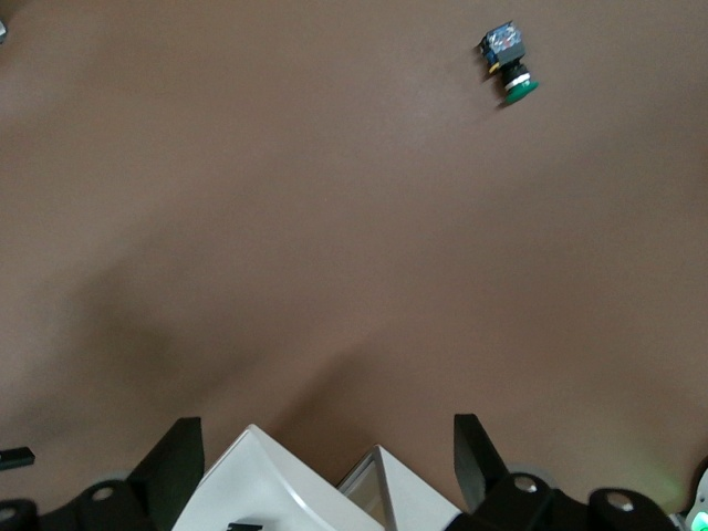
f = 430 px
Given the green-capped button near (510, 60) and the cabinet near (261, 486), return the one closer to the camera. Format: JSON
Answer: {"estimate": "cabinet"}
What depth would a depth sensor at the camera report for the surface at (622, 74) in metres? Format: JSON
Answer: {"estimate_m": 0.509}
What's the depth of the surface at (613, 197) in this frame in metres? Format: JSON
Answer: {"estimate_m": 0.529}
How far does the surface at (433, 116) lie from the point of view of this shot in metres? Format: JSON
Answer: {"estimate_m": 0.505}
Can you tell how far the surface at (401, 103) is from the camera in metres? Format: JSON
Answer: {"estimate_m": 0.501}
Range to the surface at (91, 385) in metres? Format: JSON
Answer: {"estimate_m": 0.527}
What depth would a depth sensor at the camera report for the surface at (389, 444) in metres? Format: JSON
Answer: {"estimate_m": 0.556}
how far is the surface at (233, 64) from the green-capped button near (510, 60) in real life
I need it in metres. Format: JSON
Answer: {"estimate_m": 0.312}
